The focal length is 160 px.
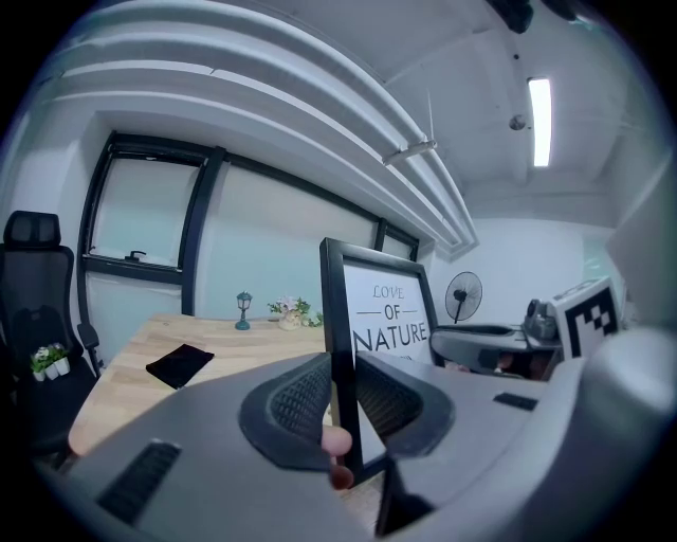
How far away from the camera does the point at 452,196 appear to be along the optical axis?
123.8 centimetres

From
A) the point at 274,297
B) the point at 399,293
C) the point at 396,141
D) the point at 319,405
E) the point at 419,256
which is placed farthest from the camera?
the point at 419,256

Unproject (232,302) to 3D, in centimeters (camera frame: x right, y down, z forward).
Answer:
(-81.1, 22.5, 103.7)

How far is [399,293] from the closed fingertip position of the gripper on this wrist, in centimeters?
7.0

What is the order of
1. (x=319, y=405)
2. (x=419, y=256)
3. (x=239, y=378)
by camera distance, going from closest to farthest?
1. (x=239, y=378)
2. (x=319, y=405)
3. (x=419, y=256)

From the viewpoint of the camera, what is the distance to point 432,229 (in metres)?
2.015

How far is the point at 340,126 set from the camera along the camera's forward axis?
0.811 meters

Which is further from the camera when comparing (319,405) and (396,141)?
(396,141)

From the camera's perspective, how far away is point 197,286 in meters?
0.877

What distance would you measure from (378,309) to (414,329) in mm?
52

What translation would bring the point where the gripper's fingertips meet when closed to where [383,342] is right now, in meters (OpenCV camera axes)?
(0.028, 0.007, 0.018)

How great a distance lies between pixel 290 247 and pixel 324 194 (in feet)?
1.832

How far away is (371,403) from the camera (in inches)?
3.25

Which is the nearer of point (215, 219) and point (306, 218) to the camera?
point (215, 219)

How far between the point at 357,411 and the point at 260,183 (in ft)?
4.519

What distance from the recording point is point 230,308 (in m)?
1.028

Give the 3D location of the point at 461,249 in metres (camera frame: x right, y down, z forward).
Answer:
(2.199, -0.416, 2.478)

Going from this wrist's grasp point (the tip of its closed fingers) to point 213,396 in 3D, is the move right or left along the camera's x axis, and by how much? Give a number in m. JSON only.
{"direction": "left", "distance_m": 0.062}

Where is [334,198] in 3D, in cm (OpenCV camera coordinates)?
(-5.9, -68.4, 139.3)

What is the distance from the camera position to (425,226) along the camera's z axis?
1894 mm

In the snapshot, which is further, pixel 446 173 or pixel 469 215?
pixel 469 215

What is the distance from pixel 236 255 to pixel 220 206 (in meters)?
0.368

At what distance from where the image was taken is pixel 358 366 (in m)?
0.101

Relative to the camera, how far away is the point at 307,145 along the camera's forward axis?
0.879m

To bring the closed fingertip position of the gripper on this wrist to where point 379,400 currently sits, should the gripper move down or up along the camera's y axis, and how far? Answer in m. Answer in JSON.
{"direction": "down", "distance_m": 0.022}

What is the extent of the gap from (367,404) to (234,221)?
1.274m

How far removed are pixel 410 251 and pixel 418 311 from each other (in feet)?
7.676
